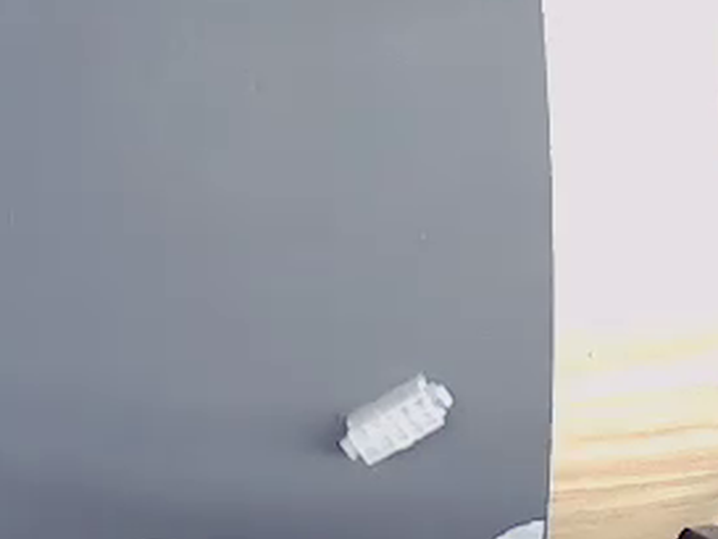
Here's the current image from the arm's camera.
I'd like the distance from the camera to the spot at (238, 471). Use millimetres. 208 millimetres
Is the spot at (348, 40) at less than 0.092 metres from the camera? no
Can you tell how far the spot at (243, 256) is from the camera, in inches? 8.1 inches
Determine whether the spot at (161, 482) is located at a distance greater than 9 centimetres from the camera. yes
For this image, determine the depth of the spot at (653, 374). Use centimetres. 20.0 centimetres
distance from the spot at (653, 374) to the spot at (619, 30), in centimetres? 10.2 centimetres
